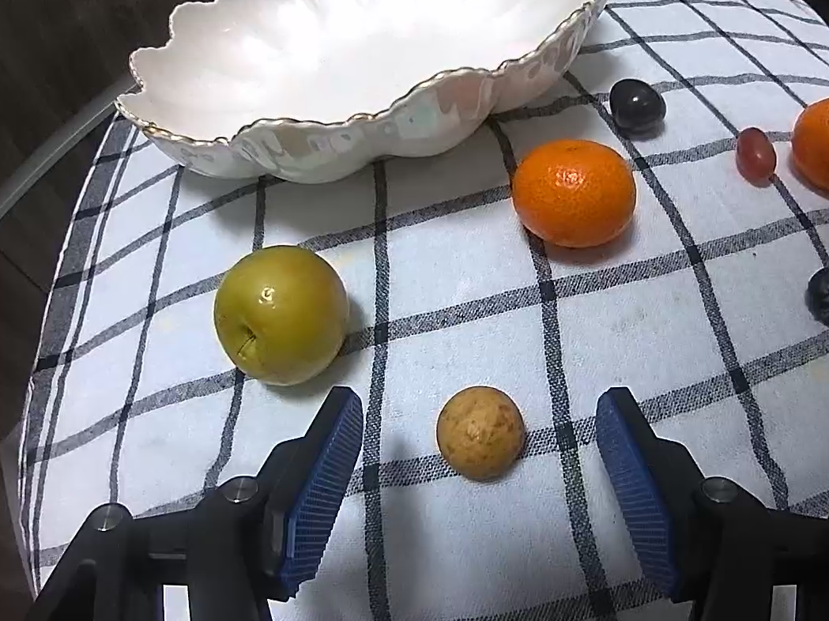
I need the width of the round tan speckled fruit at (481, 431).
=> 1 in.
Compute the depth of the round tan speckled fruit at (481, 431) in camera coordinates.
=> 5 in.
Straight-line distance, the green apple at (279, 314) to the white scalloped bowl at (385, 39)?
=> 9 in.
